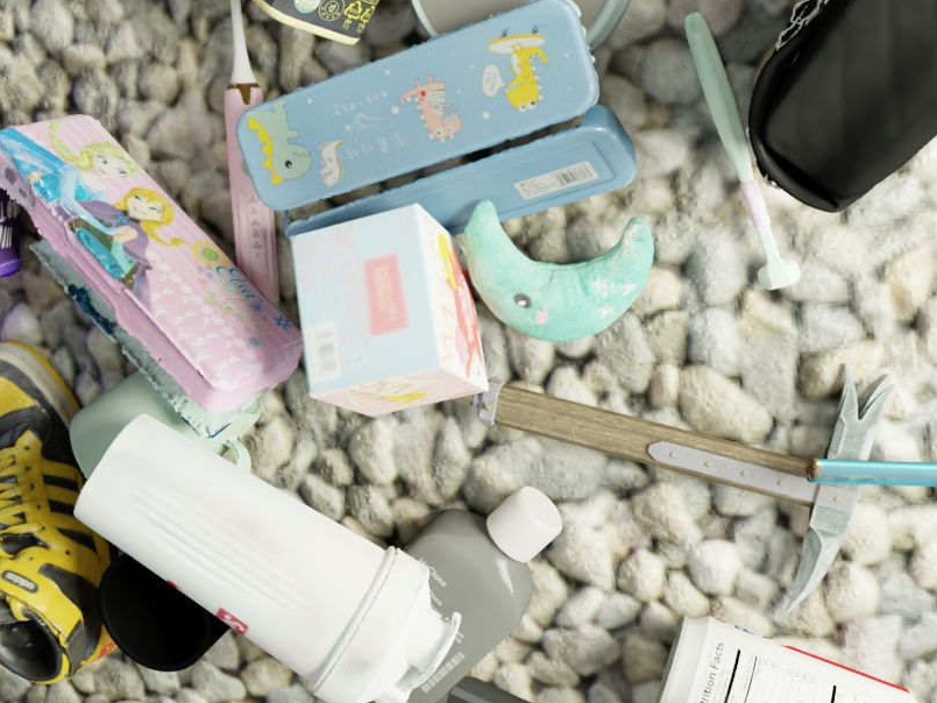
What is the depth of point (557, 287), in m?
0.59
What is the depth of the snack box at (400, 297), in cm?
60.4
